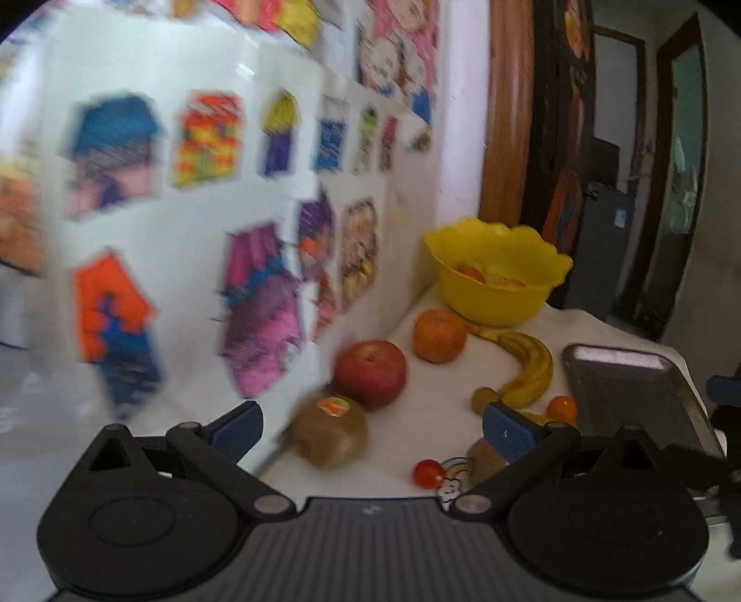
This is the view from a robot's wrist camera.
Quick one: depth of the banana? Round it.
About 35 cm

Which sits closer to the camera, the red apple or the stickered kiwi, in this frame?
The stickered kiwi

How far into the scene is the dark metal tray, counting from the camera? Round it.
About 34 cm

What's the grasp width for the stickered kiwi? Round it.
About 6 cm

